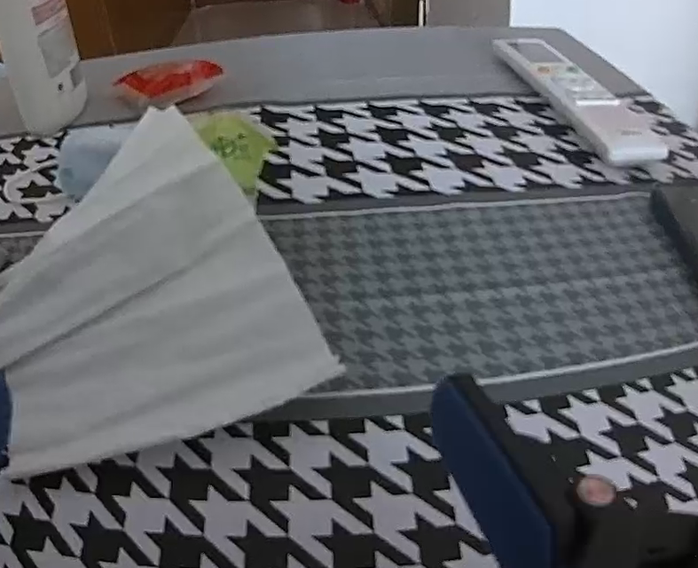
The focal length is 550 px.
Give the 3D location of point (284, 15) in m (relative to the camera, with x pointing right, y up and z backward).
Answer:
(-0.348, 1.667, -3.091)

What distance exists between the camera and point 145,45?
2.275 meters

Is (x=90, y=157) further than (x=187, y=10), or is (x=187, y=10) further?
(x=187, y=10)

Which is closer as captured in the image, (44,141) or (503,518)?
(503,518)

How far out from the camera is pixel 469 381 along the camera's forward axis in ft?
0.361

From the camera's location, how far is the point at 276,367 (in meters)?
0.171

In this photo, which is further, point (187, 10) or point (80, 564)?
point (187, 10)

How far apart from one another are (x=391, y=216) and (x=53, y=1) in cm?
27.7

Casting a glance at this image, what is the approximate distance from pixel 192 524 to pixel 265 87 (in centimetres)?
31.5

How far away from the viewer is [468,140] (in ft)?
1.025

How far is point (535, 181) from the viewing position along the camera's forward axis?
280 mm

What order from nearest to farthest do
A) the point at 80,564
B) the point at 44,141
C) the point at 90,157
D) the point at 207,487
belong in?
the point at 80,564, the point at 207,487, the point at 90,157, the point at 44,141

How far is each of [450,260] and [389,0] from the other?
268.9 cm

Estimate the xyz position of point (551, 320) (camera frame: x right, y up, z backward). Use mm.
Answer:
(82, -16, -207)

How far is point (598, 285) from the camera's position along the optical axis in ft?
0.723

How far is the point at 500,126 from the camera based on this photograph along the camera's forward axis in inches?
12.86

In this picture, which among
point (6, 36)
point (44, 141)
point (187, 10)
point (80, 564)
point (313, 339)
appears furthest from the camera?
point (187, 10)

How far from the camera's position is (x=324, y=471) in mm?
161

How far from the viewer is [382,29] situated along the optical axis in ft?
1.538

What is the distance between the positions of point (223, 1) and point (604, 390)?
388.3 centimetres

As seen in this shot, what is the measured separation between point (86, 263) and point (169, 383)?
53 millimetres

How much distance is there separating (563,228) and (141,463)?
0.209m

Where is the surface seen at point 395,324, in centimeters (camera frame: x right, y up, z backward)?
(1.8, -1.5, -20.7)
